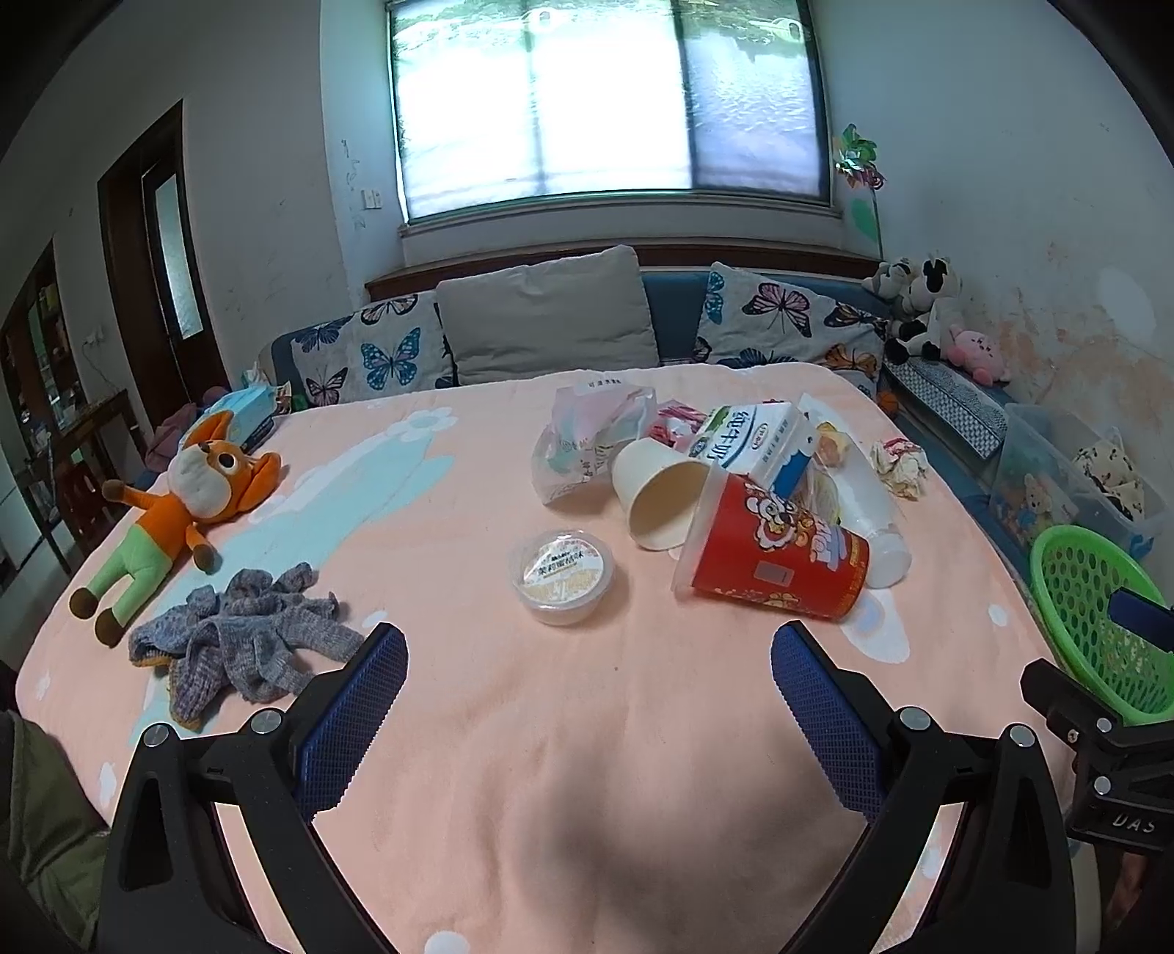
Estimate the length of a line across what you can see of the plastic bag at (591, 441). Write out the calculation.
Actual size ≈ 9.2 cm
Endpoints: (571, 492), (615, 382)
Size in the image = √((615 - 571)² + (492 - 382)²) = 118 px
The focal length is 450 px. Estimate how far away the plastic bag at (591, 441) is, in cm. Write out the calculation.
Depth = focal length × actual size / size in the image = 450 × 9.2 / 118 = 35.1 cm
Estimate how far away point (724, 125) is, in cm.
145.5
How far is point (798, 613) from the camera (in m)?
0.270
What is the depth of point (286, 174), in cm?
106.2
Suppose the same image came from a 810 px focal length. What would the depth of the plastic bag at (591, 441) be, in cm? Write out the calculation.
Depth = focal length × actual size / size in the image = 810 × 9.2 / 118 = 63.2 cm
